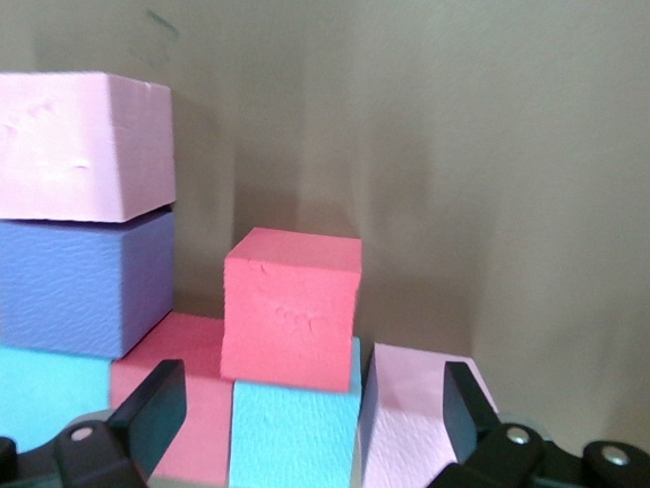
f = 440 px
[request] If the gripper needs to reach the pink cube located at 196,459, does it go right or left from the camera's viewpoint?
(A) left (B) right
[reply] A
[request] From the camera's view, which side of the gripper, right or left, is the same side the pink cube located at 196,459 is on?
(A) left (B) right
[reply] A
